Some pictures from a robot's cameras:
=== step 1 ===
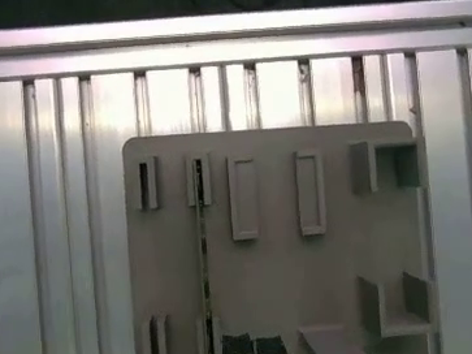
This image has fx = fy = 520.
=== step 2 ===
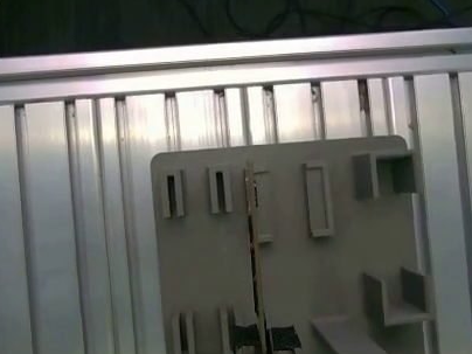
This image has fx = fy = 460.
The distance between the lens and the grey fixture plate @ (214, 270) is 365 millimetres.
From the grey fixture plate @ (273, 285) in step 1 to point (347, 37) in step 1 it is 188 millimetres.
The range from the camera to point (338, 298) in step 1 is 368 millimetres.
